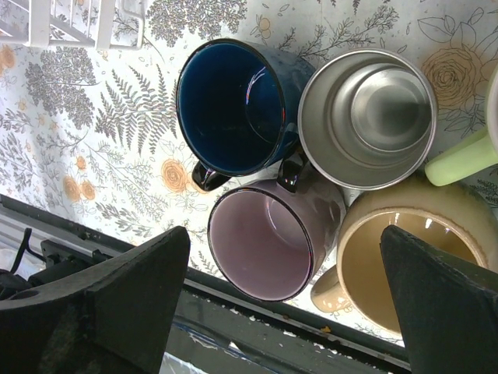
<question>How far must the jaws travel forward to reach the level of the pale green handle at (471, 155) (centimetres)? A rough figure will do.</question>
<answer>4 centimetres</answer>
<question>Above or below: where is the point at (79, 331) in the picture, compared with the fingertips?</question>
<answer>Below</answer>
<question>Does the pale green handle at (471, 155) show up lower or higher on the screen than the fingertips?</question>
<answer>Higher</answer>
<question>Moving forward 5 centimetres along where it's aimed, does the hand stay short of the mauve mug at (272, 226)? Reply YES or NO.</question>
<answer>YES</answer>
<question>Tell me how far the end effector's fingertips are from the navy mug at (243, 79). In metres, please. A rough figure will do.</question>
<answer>0.18 metres</answer>
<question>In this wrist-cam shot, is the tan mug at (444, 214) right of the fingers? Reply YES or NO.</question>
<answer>YES</answer>
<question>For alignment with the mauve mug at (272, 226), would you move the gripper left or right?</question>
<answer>Left</answer>
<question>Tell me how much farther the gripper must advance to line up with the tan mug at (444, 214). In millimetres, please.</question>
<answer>22 millimetres</answer>
